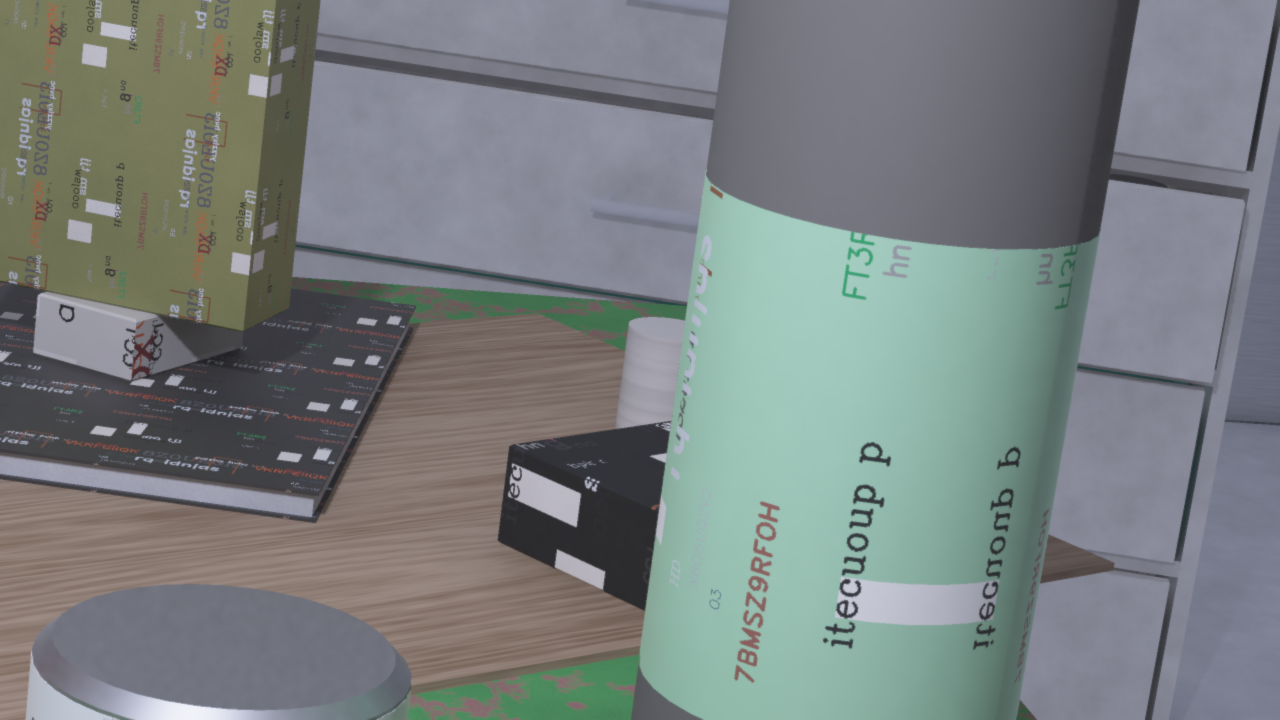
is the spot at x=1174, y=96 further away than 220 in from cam no
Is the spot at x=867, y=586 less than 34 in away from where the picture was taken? yes
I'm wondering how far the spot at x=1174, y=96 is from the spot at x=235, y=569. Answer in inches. approximately 64.6 in
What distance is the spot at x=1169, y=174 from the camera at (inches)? approximately 94.3 in
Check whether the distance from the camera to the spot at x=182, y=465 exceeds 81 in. no
